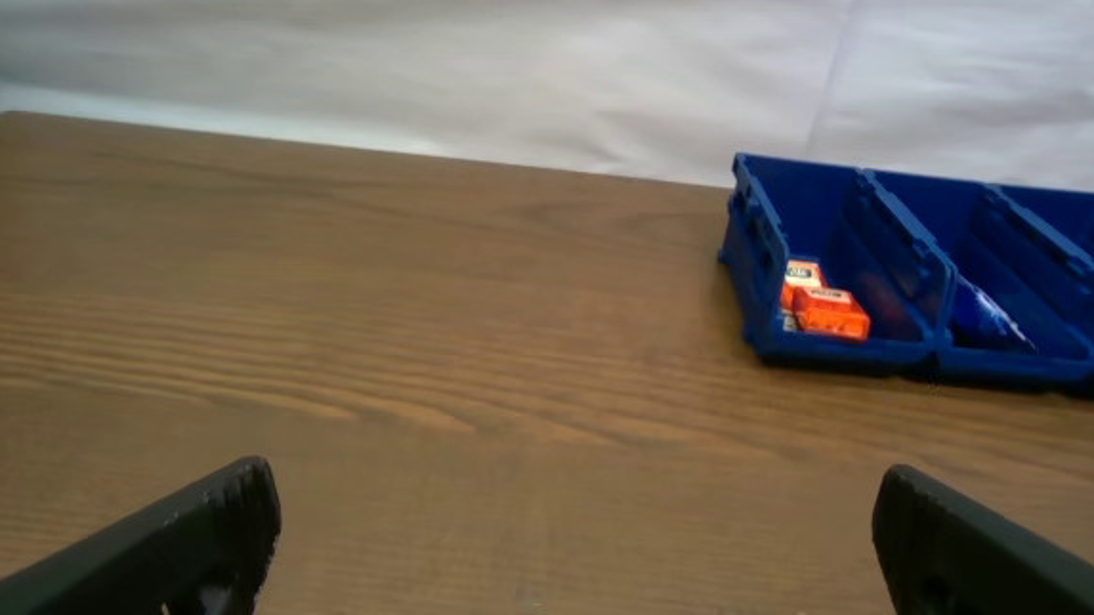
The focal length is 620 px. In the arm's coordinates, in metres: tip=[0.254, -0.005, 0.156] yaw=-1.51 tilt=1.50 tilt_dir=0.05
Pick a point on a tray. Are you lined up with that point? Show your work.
Tray: at (863, 214)
Spot straight below the gripper: below the image
Gap right in the image ≈ 0.206 m
Gap up in the image ≈ 0.350 m
Image right, in the arm's axes = (cos(yaw), sin(yaw)) = (cos(-1.51), sin(-1.51)) = (0.061, -0.998)
Image up, in the arm's axes = (-sin(yaw), cos(yaw)) = (0.998, 0.061)
Move = gap right × image right + gap up × image up = 0.206 × (0.061, -0.998) + 0.350 × (0.998, 0.061) = (0.362, -0.184) m
New position = tip + move = (0.254, -0.005) + (0.362, -0.184) = (0.616, -0.189) m
Distance to move = √(0.362² + (-0.184)²) = 0.406 m
Lined up (within 0.02 m)? 0.406 ≥ 0.02, so no
